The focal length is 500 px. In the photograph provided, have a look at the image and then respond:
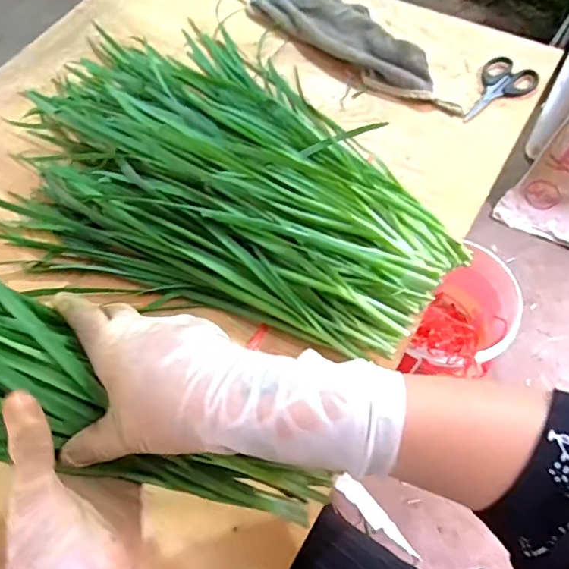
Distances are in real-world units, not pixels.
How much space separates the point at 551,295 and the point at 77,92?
1011 millimetres

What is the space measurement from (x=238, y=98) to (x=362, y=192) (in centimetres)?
21.7

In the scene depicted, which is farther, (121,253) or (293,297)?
(121,253)

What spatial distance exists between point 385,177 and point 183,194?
198 mm

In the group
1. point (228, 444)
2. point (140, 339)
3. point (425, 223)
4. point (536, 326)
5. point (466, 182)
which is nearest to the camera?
point (228, 444)

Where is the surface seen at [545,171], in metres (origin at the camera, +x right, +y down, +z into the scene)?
(0.576, -0.247, 1.180)

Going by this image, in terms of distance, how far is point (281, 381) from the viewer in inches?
9.06

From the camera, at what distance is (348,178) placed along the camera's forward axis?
48.4cm

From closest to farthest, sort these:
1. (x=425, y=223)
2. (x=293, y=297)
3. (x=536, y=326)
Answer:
(x=293, y=297) < (x=425, y=223) < (x=536, y=326)

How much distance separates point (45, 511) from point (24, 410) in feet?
0.170

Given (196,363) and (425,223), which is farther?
(425,223)

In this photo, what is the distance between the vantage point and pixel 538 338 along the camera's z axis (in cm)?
106.7

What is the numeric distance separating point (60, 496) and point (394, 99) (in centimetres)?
57.5

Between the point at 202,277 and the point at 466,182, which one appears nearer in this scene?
the point at 202,277

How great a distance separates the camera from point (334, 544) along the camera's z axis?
1.338 feet

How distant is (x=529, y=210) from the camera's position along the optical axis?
1.228 m

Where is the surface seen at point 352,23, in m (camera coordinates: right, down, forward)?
(0.082, -0.322, 0.656)

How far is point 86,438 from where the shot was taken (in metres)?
0.256

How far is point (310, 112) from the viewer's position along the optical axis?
0.605m

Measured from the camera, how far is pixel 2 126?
1.945ft

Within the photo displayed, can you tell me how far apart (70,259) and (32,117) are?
226 millimetres

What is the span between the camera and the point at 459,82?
0.641 meters

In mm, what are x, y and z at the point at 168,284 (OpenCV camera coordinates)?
(-112, 1, 475)
